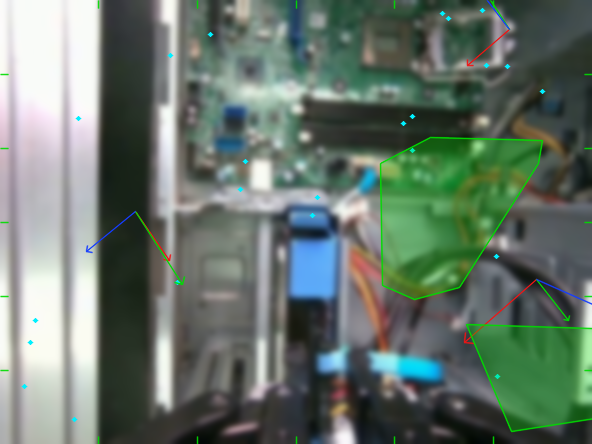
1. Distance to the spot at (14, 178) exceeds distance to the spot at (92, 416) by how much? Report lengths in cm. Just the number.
15.4
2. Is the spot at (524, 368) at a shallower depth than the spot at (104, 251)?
no
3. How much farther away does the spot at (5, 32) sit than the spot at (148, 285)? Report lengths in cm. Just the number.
15.0
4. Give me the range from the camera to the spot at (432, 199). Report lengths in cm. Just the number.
33.6
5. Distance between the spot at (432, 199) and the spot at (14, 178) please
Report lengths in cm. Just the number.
34.3
